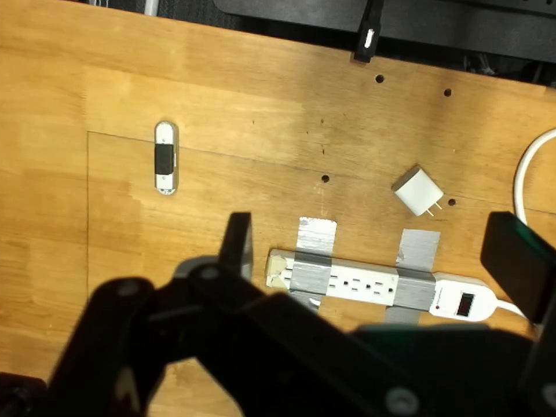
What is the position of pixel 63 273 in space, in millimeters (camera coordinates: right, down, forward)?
(-298, 90, 608)

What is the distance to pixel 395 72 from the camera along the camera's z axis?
48.8cm

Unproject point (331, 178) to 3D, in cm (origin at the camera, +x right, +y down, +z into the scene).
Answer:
(6.7, -3.8, 52.9)

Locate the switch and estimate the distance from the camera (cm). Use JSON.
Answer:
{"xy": [464, 304], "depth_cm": 52.2}

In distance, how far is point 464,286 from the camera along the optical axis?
20.36 inches

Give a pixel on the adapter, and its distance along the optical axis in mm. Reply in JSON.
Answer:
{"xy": [418, 191], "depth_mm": 497}

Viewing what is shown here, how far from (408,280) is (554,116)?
10.10 inches

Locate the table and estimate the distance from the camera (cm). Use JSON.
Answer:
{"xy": [14, 231], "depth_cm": 60.0}

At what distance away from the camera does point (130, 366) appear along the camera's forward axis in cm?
8.7

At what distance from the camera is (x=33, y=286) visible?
2.029 ft

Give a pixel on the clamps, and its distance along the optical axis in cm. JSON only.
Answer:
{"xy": [370, 34], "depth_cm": 46.8}

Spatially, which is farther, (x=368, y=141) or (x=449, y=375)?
(x=368, y=141)

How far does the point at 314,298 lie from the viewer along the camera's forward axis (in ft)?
1.873

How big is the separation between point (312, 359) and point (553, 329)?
5.0 cm

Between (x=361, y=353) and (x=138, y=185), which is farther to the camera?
(x=138, y=185)

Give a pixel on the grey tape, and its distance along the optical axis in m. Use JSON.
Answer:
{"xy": [417, 290], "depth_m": 0.522}

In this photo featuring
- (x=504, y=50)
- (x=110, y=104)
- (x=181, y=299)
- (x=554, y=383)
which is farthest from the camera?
(x=110, y=104)

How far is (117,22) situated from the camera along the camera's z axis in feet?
1.684

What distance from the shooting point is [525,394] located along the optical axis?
2.64 inches

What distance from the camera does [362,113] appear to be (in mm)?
504

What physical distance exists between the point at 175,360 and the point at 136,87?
1.563 feet

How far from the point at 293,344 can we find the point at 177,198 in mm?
498
